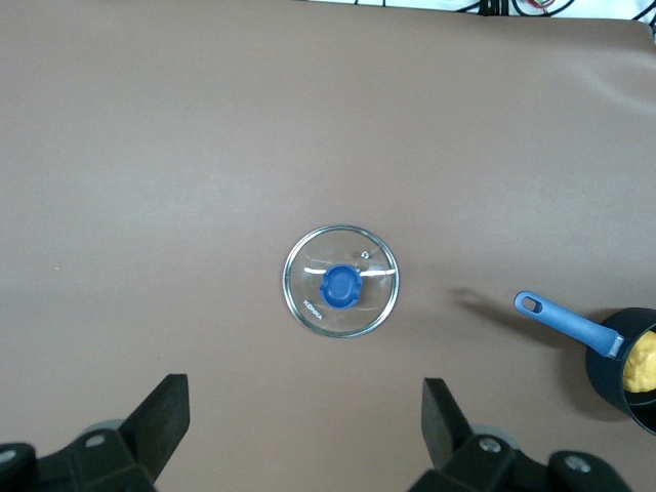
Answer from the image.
Cutting a strip off one side of this photo to lose the blue knob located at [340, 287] but keep the smooth yellow-orange lumpy potato, which side should I cut, right or left?
(A) left
(B) right
Answer: (A)
Suppose the blue knob was accidentally set down in the smooth yellow-orange lumpy potato's spot. To return it, should it go left or right in this view?
(A) left
(B) right
Answer: (A)
